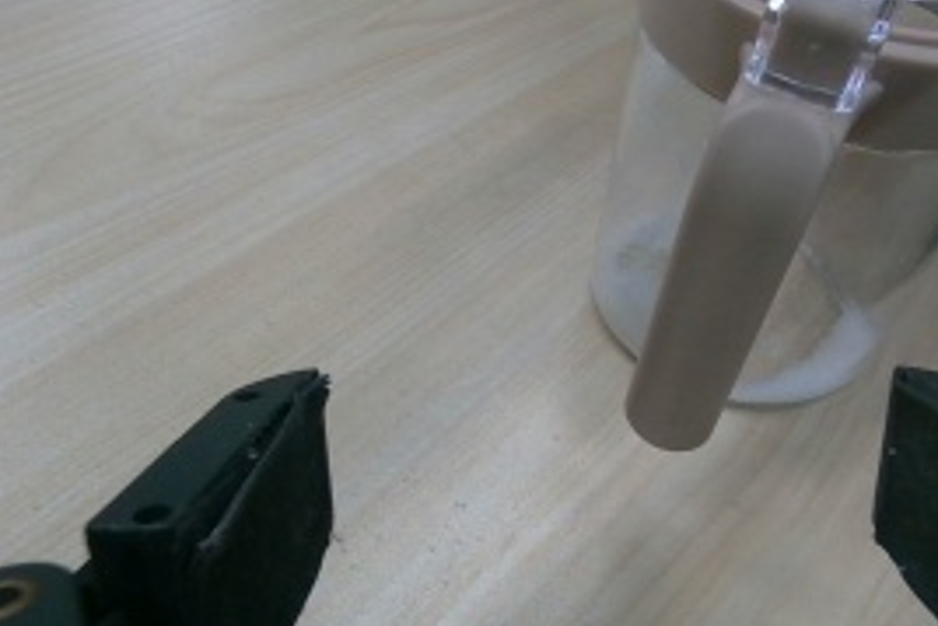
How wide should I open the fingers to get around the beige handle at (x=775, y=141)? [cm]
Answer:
1.7 cm
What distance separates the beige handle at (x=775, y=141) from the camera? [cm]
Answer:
10.8 cm
